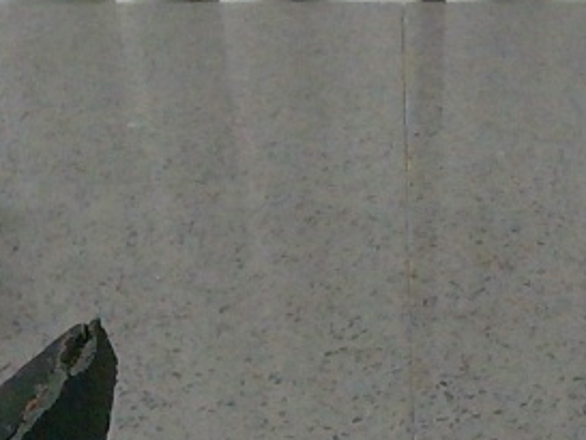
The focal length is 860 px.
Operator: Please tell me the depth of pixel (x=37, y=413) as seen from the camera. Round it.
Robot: Maybe 3 inches.
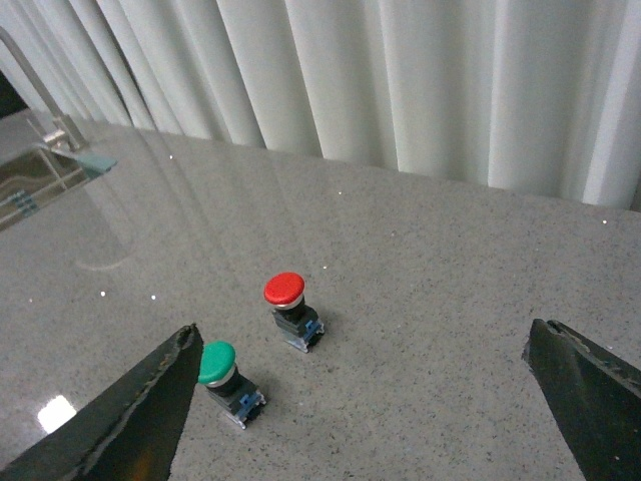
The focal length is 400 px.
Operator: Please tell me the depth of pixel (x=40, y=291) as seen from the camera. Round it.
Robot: Maybe 23 inches.
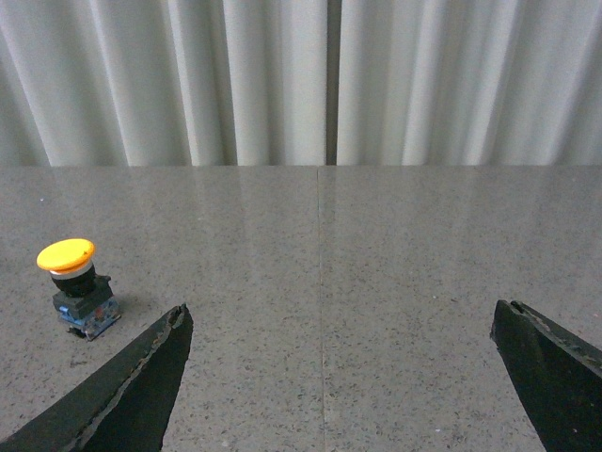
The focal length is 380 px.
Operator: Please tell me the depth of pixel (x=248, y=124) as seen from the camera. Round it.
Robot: Maybe 25 inches.
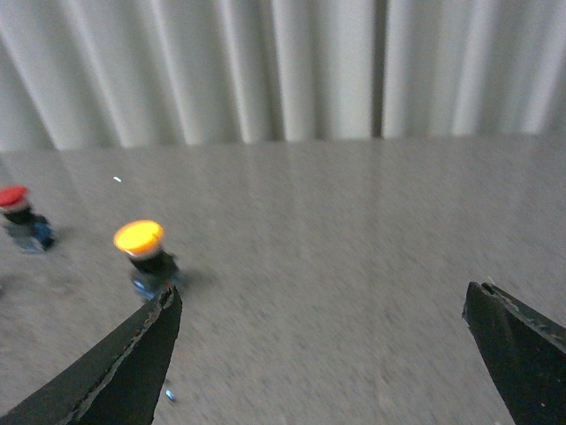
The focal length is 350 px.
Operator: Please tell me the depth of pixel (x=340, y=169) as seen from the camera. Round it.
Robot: Maybe 21 inches.
